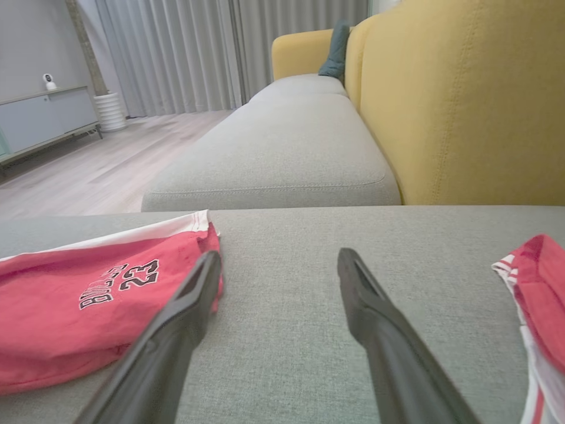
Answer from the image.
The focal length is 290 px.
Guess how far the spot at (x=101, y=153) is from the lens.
92.6 in
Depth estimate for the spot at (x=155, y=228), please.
11.6 in
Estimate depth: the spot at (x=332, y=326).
8.1 in
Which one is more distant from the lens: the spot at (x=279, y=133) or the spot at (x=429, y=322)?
The spot at (x=279, y=133)
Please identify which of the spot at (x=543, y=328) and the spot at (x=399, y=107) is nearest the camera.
The spot at (x=543, y=328)
